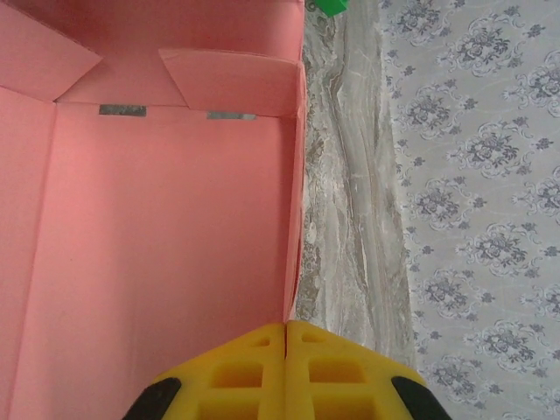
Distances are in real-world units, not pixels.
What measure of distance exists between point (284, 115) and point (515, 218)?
1.206ft

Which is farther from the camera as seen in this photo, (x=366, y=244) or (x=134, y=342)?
(x=366, y=244)

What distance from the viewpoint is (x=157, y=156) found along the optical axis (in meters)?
0.135

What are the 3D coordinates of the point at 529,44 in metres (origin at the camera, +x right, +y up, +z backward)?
(0.261, 0.175, -0.356)

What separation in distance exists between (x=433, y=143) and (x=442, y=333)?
24.9 centimetres

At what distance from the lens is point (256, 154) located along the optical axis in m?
0.133

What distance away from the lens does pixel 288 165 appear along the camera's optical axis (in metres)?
0.130

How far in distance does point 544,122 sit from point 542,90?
33 mm

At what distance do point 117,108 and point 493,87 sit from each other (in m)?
0.401

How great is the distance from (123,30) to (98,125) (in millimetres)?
44

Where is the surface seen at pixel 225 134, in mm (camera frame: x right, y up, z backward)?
(-22, 30, -134)

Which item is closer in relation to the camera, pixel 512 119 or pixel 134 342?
pixel 134 342

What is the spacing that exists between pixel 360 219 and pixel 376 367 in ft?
0.915

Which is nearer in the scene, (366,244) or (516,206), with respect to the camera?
(366,244)

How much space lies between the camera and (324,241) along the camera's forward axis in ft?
0.943

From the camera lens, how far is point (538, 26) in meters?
0.350

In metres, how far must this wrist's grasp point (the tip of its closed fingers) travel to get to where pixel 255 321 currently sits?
0.037

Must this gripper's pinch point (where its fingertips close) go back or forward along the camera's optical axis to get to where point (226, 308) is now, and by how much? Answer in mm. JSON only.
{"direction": "forward", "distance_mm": 37}

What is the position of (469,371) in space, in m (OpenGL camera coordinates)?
(0.241, -0.206, -0.433)

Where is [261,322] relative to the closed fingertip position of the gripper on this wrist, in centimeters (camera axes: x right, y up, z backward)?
(-0.8, -0.6, -3.4)

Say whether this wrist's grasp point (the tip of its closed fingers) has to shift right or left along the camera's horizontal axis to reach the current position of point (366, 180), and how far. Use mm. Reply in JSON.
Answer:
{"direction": "right", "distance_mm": 87}

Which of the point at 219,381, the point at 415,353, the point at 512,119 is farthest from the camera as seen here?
the point at 415,353

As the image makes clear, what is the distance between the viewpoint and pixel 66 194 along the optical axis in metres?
0.131

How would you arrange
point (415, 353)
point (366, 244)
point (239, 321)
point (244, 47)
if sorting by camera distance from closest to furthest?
point (244, 47), point (239, 321), point (366, 244), point (415, 353)

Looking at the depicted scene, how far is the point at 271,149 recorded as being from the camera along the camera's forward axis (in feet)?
0.434

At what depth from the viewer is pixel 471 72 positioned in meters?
0.390

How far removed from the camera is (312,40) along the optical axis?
0.956 feet
